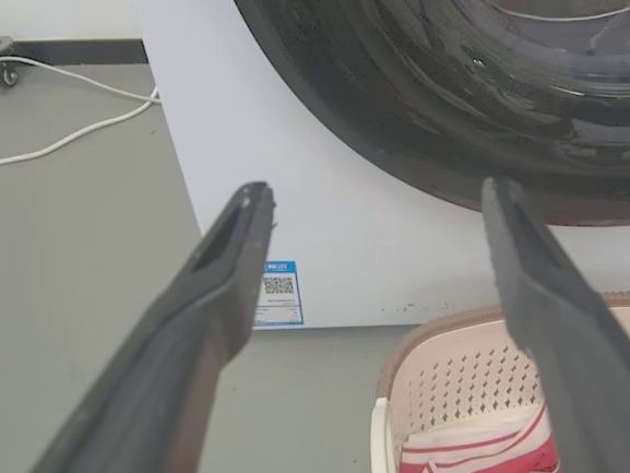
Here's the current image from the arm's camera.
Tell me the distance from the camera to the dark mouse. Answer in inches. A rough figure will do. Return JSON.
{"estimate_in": null}

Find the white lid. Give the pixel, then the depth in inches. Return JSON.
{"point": null, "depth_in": null}

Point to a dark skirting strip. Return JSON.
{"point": [76, 52]}

